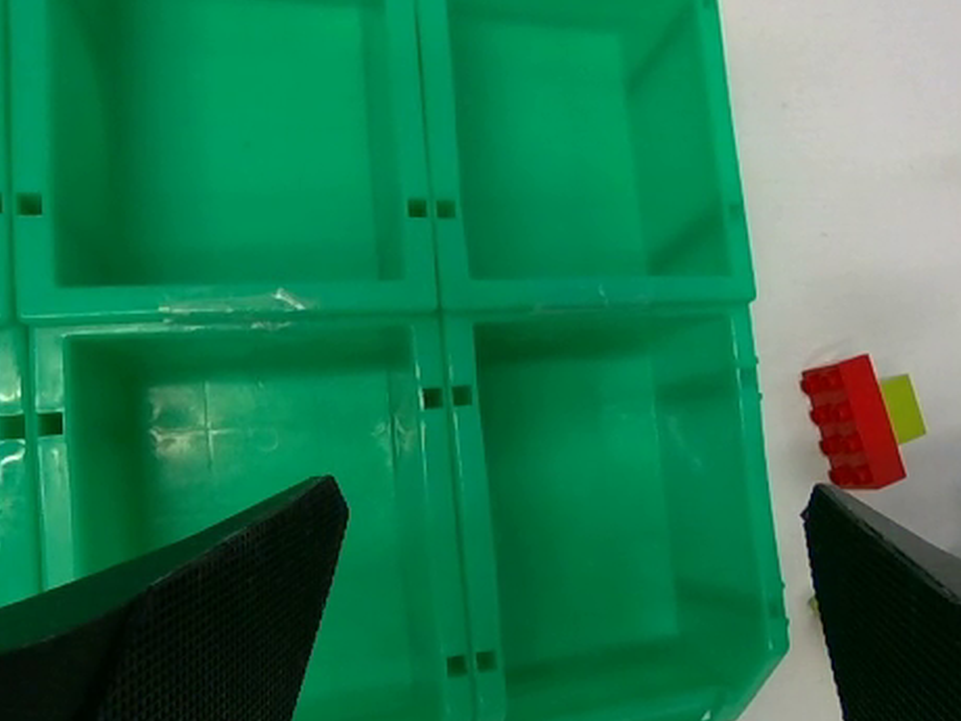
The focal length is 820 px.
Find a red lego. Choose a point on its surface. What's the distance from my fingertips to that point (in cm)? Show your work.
Where the fingertips would meet: pixel (570, 495), depth ~ 14.9 cm
Red lego: pixel (859, 444), depth ~ 39.0 cm
Forward = object depth - fingertip depth = 39.0 - 14.9 = 24.1 cm
Right of the fingertips ~ 12.8 cm
Down from the fingertips ~ 0.4 cm
Straight-line distance = sqrt(forward**2 + right**2 + down**2) = sqrt(24.1**2 + 12.8**2 + 0.4**2) = 27.3 cm
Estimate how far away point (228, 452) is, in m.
0.320
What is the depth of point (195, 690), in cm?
9.9
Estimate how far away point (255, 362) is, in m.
0.310
